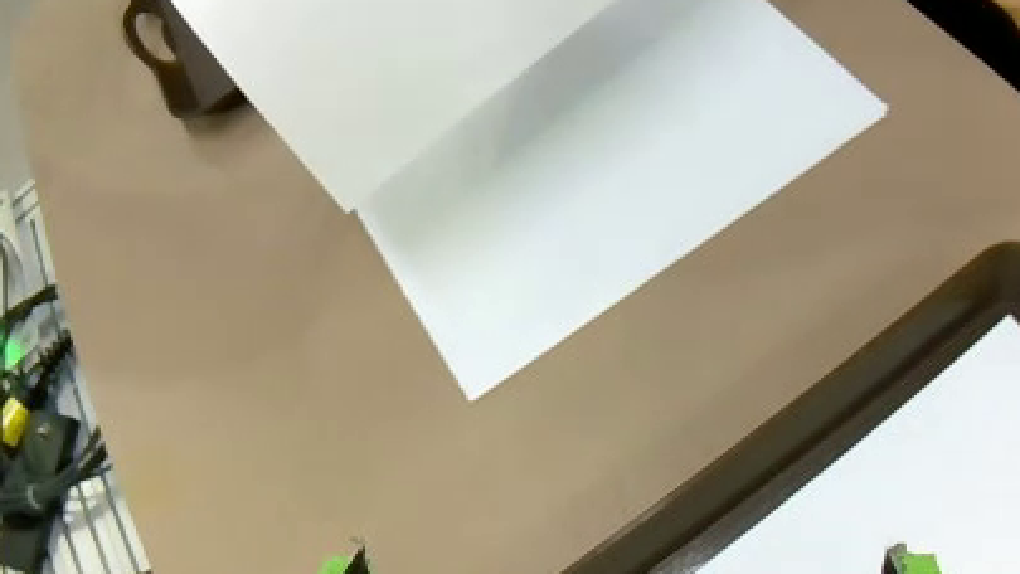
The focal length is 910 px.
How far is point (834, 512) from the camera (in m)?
0.425
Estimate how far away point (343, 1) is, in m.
0.393
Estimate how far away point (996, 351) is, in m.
0.441
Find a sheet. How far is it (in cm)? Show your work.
Position in the image: (688, 101)
Endpoints: (411, 299), (792, 27)
Size in the image = √((792 − 411)² + (299 − 27)²) = 468 px
True size ≈ 29.4 cm
Depth = focal length × true size / size in the image = 910 × 29.4 / 468 = 57.2 cm
